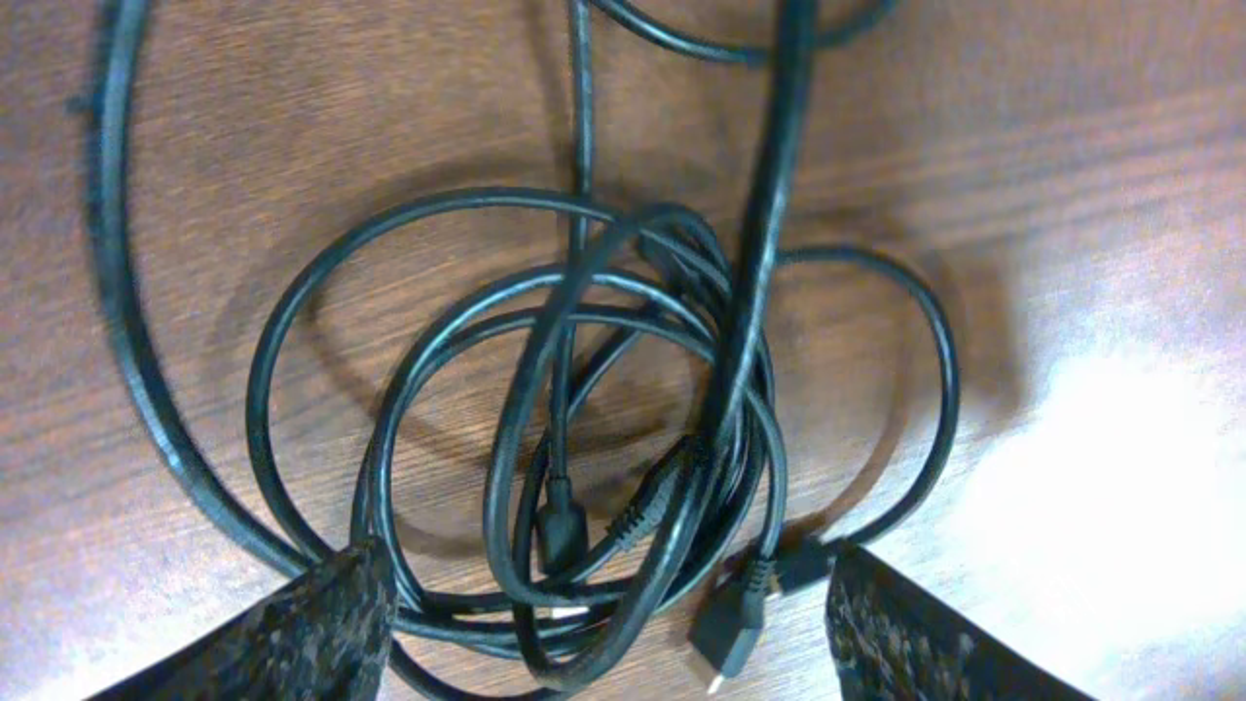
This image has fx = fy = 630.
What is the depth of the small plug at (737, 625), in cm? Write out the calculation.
True span ≈ 2.1 cm
Opposite edges: (704, 608), (759, 636)
Apparent span = √((759 − 704)² + (636 − 608)²) = 62 px
Distance from the camera = focal length × true span ÷ apparent span = 630 × 2.1 ÷ 62 = 21.3 cm
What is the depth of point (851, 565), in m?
0.093
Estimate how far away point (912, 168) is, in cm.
21.5
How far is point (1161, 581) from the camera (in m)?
0.260
